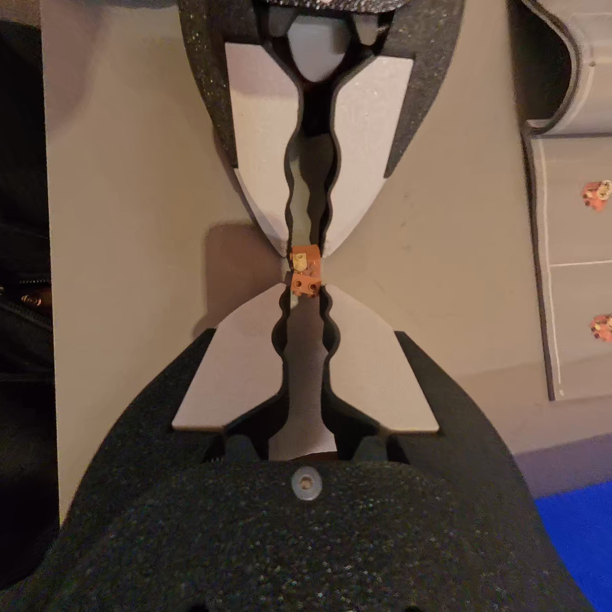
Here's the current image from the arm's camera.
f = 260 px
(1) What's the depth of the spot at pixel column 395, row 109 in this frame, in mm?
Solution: 102 mm
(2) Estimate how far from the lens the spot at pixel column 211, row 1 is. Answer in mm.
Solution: 82 mm
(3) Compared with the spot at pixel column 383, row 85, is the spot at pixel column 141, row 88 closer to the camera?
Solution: no
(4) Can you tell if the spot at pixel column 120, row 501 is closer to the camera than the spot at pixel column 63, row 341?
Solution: yes
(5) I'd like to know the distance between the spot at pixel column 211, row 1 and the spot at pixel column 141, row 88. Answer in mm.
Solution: 117 mm
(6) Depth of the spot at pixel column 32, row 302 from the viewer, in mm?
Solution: 161 mm
